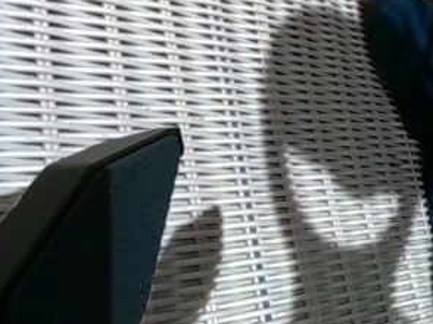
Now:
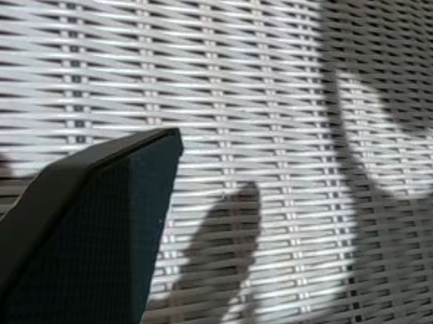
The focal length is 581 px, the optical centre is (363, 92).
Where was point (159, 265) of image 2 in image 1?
hidden
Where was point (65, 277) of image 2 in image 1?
on the gripper
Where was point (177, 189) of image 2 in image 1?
hidden
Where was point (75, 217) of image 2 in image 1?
on the gripper
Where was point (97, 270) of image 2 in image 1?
on the gripper
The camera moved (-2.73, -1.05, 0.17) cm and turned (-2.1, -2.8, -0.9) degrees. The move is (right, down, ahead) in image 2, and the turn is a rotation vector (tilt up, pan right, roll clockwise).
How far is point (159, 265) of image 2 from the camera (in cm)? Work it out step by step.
Match in image 1: hidden, so can't triangulate
Depth: about 19.7 cm
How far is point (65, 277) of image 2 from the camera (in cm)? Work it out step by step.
Match in image 1: it moves with the camera, so can't triangulate
Depth: about 7.2 cm
